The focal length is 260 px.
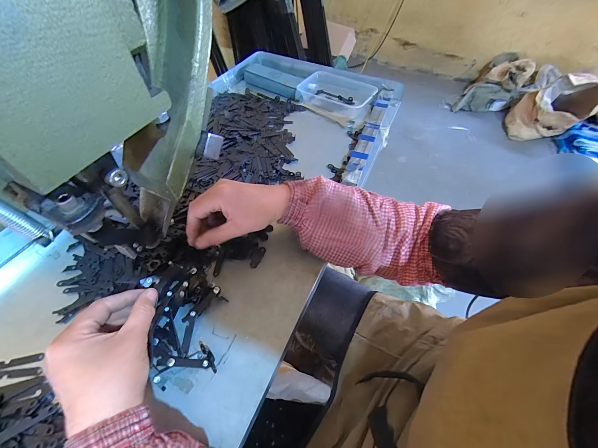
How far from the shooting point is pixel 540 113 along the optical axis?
1.712 meters

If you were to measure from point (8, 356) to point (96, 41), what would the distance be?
0.368m

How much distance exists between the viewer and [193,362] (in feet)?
0.949

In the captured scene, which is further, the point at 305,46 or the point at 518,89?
the point at 518,89

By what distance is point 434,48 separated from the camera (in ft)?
7.095

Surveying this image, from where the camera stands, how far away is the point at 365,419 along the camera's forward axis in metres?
0.398

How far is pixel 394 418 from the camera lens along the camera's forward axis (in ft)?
1.170

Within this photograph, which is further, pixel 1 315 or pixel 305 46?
pixel 305 46

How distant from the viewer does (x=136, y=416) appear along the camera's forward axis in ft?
0.671

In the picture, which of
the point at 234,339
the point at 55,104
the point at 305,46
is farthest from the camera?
the point at 305,46

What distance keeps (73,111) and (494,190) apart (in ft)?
7.049

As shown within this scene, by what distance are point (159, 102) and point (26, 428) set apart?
1.082 ft

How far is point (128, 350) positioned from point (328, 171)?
1.264 feet

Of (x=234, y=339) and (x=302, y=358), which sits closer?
(x=234, y=339)

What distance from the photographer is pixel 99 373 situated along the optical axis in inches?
8.04

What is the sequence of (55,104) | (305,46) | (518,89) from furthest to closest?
(518,89) → (305,46) → (55,104)

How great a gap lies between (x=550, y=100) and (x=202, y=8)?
240.5cm

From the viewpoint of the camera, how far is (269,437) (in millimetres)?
584

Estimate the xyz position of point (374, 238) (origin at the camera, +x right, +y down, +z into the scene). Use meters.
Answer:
(0.099, 0.019, 0.339)

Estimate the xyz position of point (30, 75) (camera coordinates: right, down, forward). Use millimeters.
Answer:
(-113, -63, 110)

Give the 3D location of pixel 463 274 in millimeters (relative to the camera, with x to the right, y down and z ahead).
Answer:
(193, 59, 305)

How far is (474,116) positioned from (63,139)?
2.547 meters

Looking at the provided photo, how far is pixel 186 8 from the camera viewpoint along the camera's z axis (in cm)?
17.2
